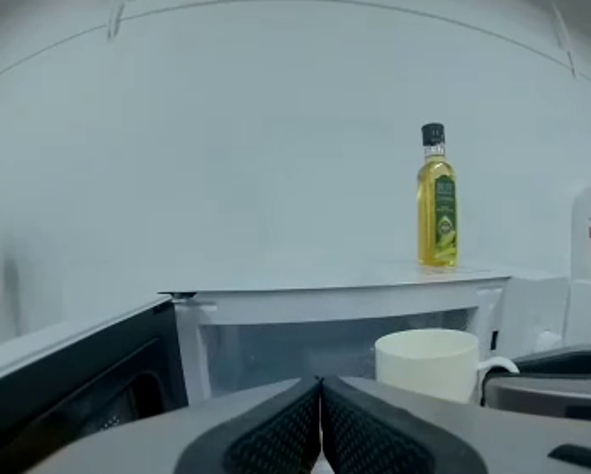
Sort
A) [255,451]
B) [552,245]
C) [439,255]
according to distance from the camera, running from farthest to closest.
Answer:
[552,245]
[439,255]
[255,451]

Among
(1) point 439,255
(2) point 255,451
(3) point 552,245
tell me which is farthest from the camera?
(3) point 552,245

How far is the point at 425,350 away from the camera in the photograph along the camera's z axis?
0.170 metres

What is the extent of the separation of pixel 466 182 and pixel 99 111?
844mm

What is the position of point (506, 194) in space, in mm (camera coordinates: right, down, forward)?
(493, -107, 490)

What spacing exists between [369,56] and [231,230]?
48.4cm

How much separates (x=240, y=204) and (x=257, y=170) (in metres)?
0.075

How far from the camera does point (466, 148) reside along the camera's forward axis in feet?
1.608

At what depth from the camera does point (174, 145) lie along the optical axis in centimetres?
50.4

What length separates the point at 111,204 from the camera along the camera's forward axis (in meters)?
0.495

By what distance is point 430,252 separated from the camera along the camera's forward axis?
0.316 m

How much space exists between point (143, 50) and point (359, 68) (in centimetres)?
50.5

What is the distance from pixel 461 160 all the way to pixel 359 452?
592 mm

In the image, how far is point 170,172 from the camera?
0.502m

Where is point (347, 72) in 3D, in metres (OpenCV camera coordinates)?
(0.108, -0.361, 0.503)

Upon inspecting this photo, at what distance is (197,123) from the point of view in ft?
1.656

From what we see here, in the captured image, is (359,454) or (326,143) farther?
(326,143)

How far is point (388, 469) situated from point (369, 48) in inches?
26.85

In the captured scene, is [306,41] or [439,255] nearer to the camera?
[439,255]

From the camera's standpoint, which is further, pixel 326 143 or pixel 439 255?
pixel 326 143

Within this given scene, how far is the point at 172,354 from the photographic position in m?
0.175

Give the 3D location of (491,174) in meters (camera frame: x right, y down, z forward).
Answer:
(0.447, -0.152, 0.491)

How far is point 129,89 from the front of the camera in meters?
0.496
